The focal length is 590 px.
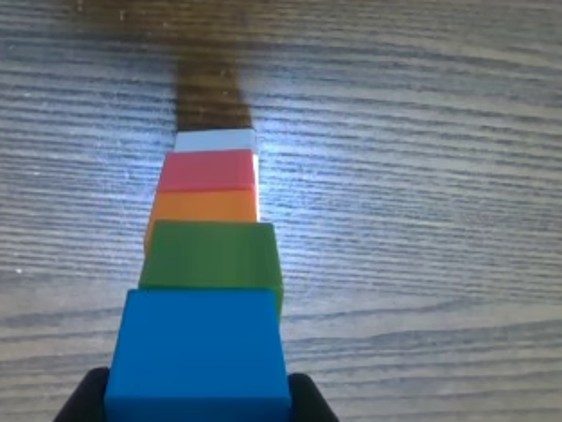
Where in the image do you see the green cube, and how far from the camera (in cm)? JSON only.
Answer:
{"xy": [210, 263], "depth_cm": 11.2}

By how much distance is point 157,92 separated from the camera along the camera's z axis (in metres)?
0.189

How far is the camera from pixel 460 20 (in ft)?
0.625

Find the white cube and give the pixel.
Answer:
(214, 142)

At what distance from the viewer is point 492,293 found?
0.772 ft

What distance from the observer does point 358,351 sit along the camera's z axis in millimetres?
241

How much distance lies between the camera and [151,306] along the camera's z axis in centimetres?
9.6

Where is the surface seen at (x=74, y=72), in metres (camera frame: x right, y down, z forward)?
(-0.067, -0.045, 0.184)

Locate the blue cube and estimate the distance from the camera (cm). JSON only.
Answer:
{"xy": [198, 372], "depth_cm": 8.4}

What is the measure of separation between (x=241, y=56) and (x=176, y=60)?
2.1cm

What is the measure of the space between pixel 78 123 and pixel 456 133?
0.416 ft

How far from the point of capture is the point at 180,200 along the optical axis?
0.466 feet

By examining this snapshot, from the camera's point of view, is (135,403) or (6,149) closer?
(135,403)

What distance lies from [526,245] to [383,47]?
0.093 meters

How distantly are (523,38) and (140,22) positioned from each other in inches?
4.70

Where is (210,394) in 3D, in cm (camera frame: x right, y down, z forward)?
(-1.0, 2.5, 8.1)

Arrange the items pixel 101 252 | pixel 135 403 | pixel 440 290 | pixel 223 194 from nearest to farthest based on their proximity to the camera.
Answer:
pixel 135 403, pixel 223 194, pixel 101 252, pixel 440 290

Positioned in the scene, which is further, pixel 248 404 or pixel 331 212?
pixel 331 212

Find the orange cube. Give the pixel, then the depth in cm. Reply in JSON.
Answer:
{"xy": [205, 205], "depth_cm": 14.0}

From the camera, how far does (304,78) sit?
0.632 ft

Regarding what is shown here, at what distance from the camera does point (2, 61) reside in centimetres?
18.0
